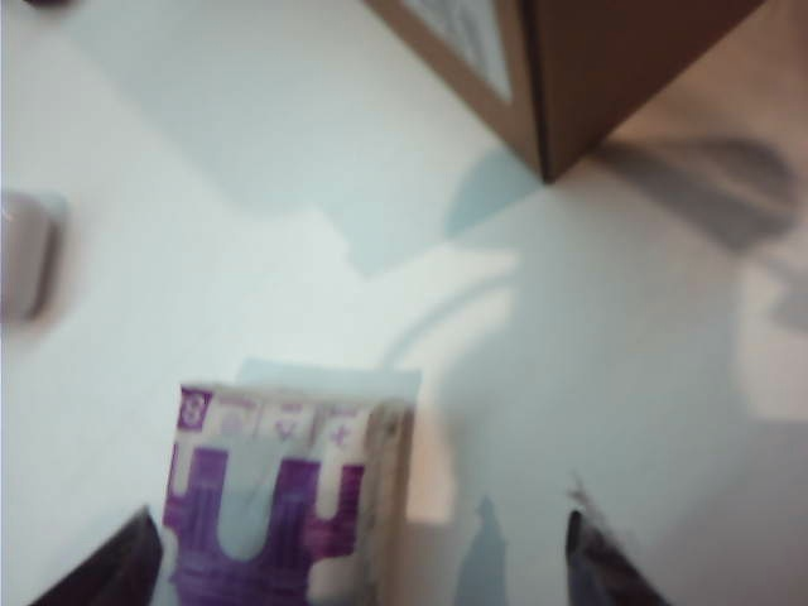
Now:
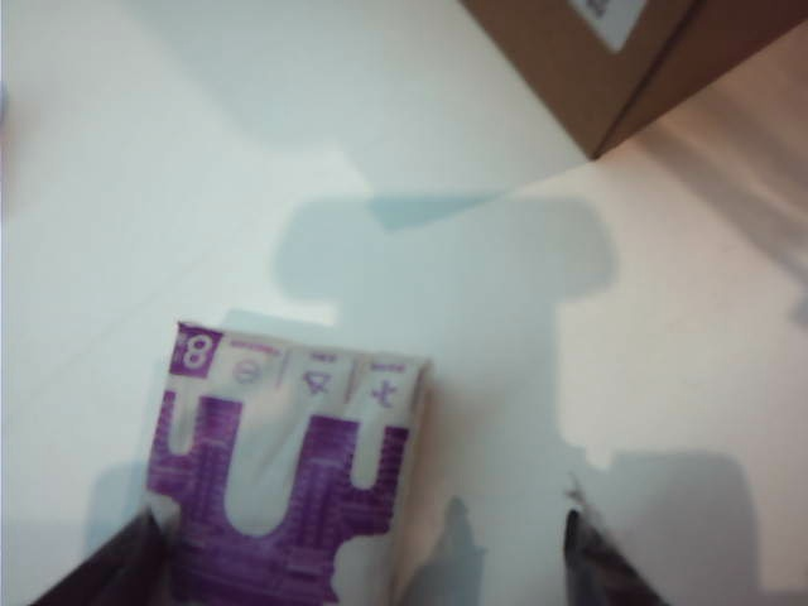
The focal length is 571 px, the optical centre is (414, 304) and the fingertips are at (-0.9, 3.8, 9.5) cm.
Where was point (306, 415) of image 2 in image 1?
[278, 459]
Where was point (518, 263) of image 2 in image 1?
[485, 290]
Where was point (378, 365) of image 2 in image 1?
[336, 411]
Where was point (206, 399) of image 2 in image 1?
[198, 450]
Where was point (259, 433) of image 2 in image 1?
[242, 475]
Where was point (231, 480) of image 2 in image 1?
[222, 515]
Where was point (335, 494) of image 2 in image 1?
[304, 524]
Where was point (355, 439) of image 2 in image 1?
[318, 477]
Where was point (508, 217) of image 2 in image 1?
[472, 249]
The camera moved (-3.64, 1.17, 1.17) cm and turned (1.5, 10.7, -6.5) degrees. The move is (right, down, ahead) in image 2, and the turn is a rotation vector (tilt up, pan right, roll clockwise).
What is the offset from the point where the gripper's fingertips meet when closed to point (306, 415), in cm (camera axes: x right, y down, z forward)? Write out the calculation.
Match in image 1: (278, 459)
Lens distortion: small
With the camera's turn undone = (278, 459) rotated by (-1.5, -10.7, 6.5) degrees = (138, 462)
Disparity in x = 138 - 306 = -168 px
Pixels from centre = 138 - 414 = -276 px
Depth = (focal length × move right - pixels from centre × move ahead) / disparity = (571 × (-3.64) - (-276) × 1.17) / (-168) = (-2078.44 - (-322.92)) / (-168) = -1755.52 / (-168) = 10.4 cm
Right of the camera = (x - centre x) × depth / focal length = (306 - 414) × 10.4 / 571 = -2.0 cm
Down from the camera = (y - centre y) × depth / focal length = (415 - 304) × 10.4 / 571 = 2.0 cm
From the fingertips = (right, down, depth) - fingertips = (-2.0, 2.0, 10.4) - (-0.9, 3.8, 9.5) = (-1.1, -1.8, 0.9) cm
Would the fingertips close on that exact spot? no
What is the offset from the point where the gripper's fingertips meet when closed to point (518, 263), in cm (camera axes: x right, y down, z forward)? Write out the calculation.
Match in image 1: (485, 290)
Lens distortion: small
With the camera's turn undone = (485, 290) rotated by (-1.5, -10.7, 6.5) degrees = (378, 307)
Disparity in x = 378 - 518 = -140 px
Pixels from centre = 378 - 414 = -36 px
Depth = (focal length × move right - pixels from centre × move ahead) / disparity = (571 × (-3.64) - (-36) × 1.17) / (-140) = (-2078.44 - (-42.12)) / (-140) = -2036.32 / (-140) = 14.5 cm
Right of the camera = (x - centre x) × depth / focal length = (518 - 414) × 14.5 / 571 = 2.6 cm
Down from the camera = (y - centre y) × depth / focal length = (263 - 304) × 14.5 / 571 = -1.0 cm
From the fingertips = (right, down, depth) - fingertips = (2.6, -1.0, 14.5) - (-0.9, 3.8, 9.5) = (3.5, -4.8, 5.0) cm
Would the fingertips close on that exact spot? no
